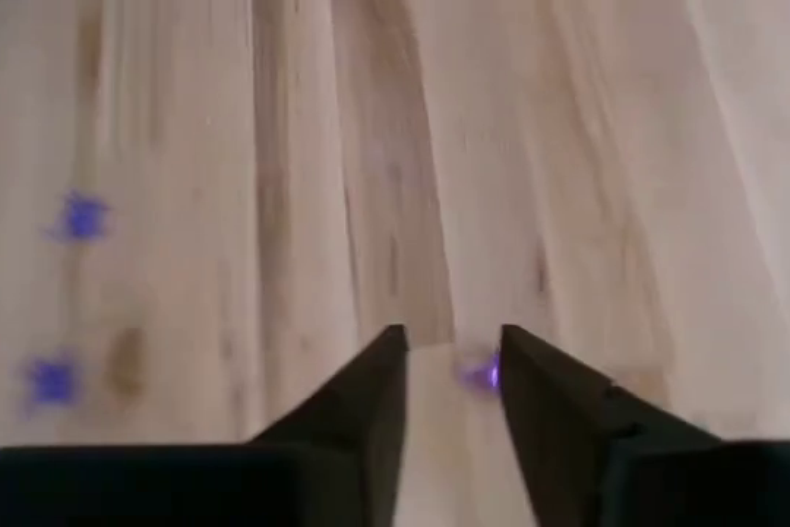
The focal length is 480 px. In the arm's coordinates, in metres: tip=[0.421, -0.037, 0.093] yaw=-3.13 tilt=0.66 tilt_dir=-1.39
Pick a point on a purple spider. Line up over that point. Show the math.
Purple spider: pixel (482, 376)
Going straight down, the gripper lands at: (468, 371)
Offset right in the image ≈ 0.005 m
Offset up in the image ≈ -0.002 m
Image right, in the arm's axes = (cos(yaw), sin(yaw)) = (cos(-3.13), sin(-3.13)) = (-1.000, -0.012)
Image up, in the arm's axes = (-sin(yaw), cos(yaw)) = (0.012, -1.000)
Move = offset right · image right + offset up · image up = 0.005 · (-1.000, -0.012) + (-0.002) · (0.012, -1.000) = (-0.005, 0.002) m
New position = tip + move = (0.421, -0.037) + (-0.005, 0.002) = (0.416, -0.035) m
Length of the move = √((-0.005)² + 0.002²) = 0.005 m
Lined up before the move (within 0.02 m)? 0.005 < 0.02, so yes
